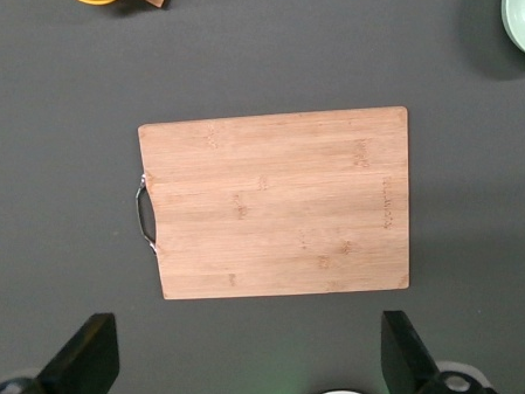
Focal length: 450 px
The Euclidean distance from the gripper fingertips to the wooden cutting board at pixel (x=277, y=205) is 16.3 inches.
